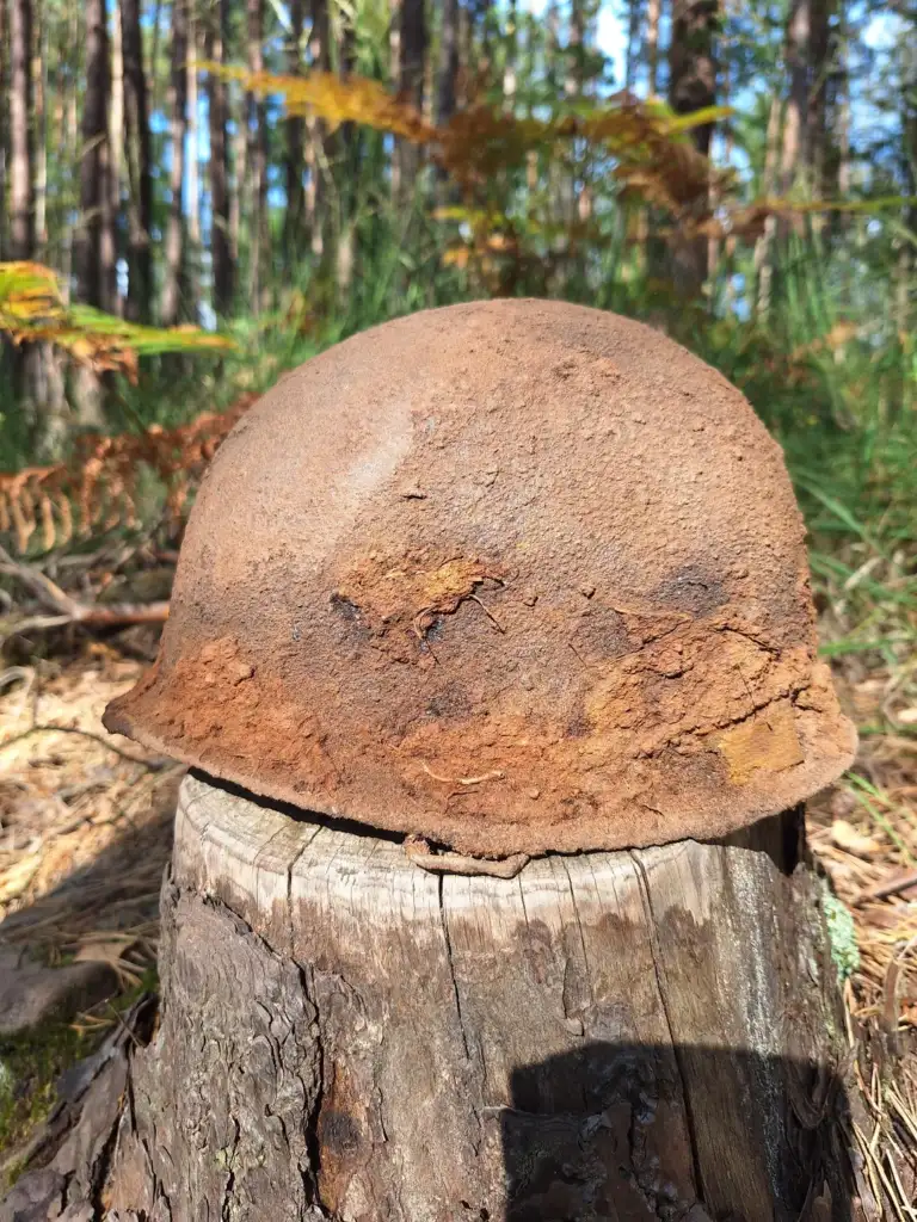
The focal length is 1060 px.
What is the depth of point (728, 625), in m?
0.419
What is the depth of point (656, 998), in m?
0.412
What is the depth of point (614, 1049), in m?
0.407
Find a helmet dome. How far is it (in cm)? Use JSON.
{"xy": [503, 594], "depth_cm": 40.5}
